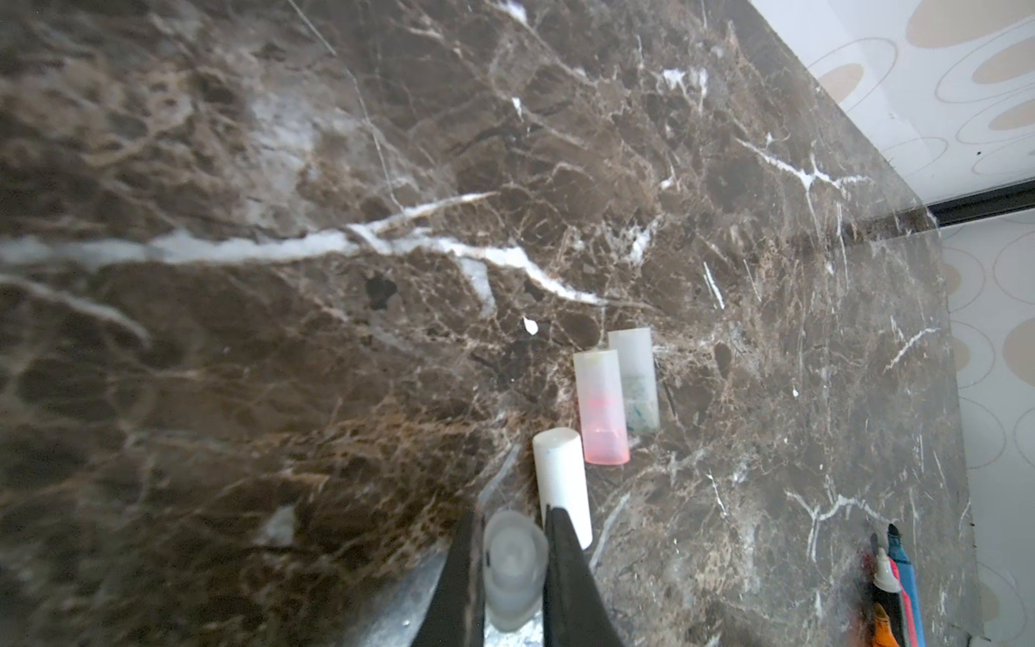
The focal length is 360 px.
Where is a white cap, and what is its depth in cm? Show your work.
Pixel: (558, 443)
Opposite edges: (538, 492), (585, 486)
Size in the image = √((585 − 538)² + (492 − 486)²) = 47 px
Physical size ≈ 1.5 cm
Depth = focal length × physical size / size in the image = 360 × 1.5 / 47 = 11.5 cm
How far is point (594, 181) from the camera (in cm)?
14.5
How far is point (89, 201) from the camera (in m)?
0.069
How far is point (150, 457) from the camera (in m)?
0.071
